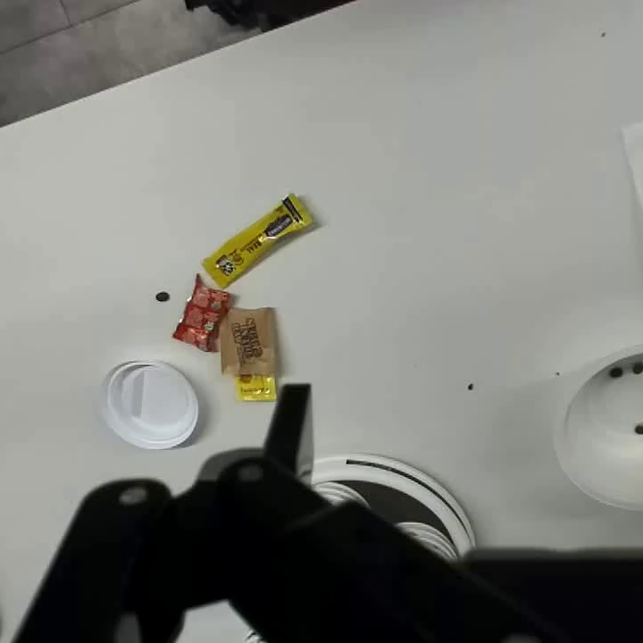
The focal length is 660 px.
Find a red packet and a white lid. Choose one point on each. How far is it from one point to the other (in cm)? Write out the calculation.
Red packet: at (204, 317), depth: about 57.7 cm
White lid: at (152, 404), depth: about 62.2 cm
Gap in the image plane: about 10.2 cm
Depth gap = 62.2 - 57.7 = 4.5 cm
Distance = sqrt(gap in the image plane^2 + depth gap^2) = sqrt(10.2^2 + 4.5^2) = 11.1 cm
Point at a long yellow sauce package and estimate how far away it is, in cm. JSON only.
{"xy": [258, 241], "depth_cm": 54.5}
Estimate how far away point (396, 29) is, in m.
0.486
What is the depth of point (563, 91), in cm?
48.9
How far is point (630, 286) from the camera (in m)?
0.539
